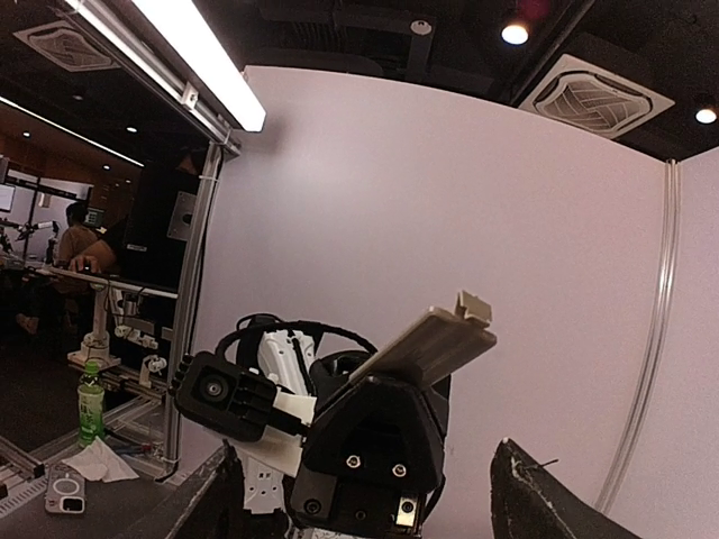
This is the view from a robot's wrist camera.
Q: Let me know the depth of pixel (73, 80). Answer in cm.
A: 305.1 cm
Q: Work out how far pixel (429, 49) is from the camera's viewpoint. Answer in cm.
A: 248.3 cm
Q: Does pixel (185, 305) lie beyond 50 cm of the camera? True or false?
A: True
